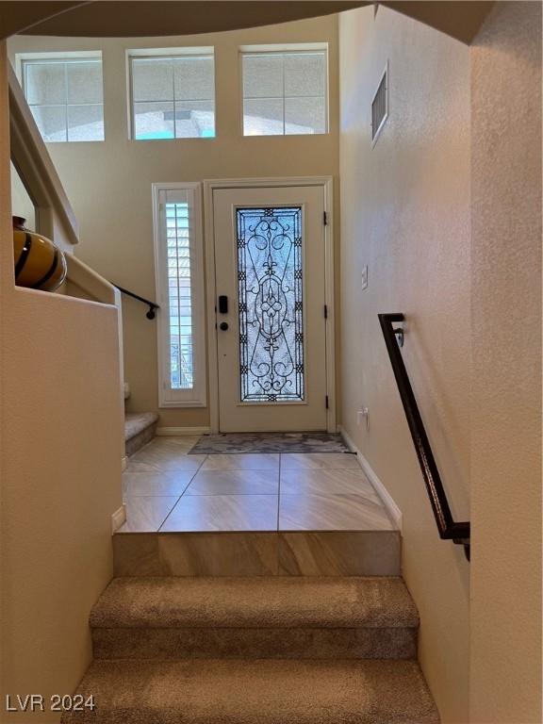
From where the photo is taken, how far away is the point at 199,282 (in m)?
3.63

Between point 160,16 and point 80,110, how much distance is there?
329 cm

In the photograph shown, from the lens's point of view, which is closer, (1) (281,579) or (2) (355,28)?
(1) (281,579)

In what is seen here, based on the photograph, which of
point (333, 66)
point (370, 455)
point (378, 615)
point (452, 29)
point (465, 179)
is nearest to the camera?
point (452, 29)

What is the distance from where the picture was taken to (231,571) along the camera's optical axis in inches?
70.7

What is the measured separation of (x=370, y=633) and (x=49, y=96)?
166 inches

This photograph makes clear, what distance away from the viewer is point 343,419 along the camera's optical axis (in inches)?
138

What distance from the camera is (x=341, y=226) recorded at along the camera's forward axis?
11.3 ft

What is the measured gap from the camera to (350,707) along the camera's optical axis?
139 centimetres

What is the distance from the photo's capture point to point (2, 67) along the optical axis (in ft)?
3.66

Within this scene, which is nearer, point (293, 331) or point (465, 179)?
point (465, 179)

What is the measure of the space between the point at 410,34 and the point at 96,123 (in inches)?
115

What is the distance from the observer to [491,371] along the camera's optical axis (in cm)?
83

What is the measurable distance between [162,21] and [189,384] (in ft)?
9.58

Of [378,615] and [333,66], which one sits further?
[333,66]

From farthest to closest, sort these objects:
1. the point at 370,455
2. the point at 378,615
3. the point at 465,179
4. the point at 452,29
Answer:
the point at 370,455 → the point at 378,615 → the point at 465,179 → the point at 452,29

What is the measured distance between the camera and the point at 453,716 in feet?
4.03

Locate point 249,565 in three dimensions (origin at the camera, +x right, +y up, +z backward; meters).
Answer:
(-0.09, -0.79, -1.79)

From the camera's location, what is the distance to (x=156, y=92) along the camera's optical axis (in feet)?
11.9

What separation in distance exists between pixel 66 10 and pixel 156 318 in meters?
2.84

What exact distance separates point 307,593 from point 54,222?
1976 mm

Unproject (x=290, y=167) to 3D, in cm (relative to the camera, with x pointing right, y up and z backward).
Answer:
(15, 152, -358)

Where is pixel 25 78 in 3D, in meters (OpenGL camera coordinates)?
(-1.93, 2.23, -3.61)
